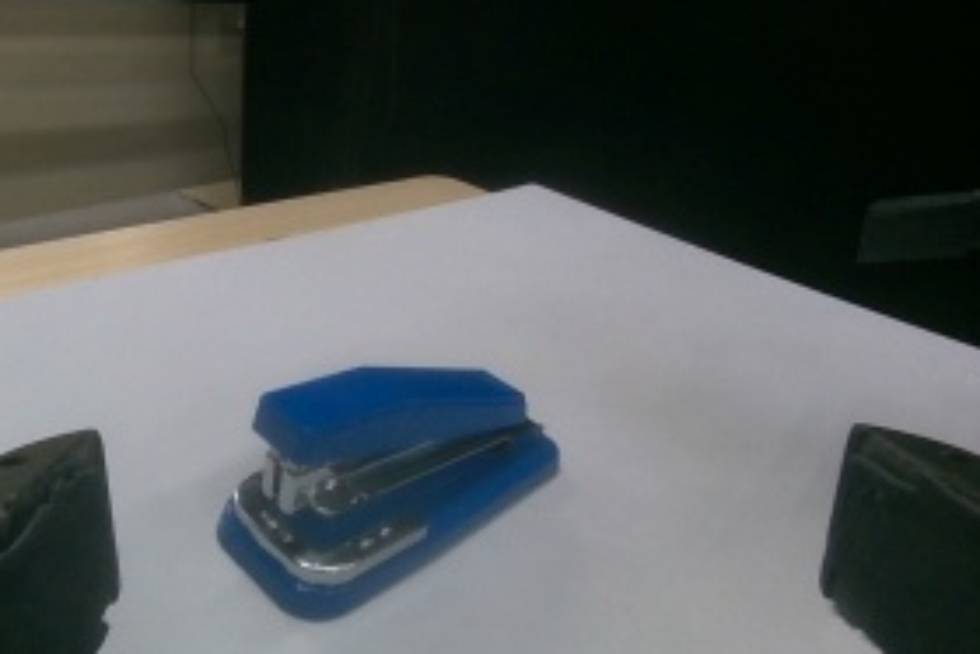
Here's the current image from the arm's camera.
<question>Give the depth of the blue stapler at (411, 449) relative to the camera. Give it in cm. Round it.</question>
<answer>Maybe 26 centimeters.</answer>
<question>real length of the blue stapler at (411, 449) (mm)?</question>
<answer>Maybe 114 millimeters.</answer>
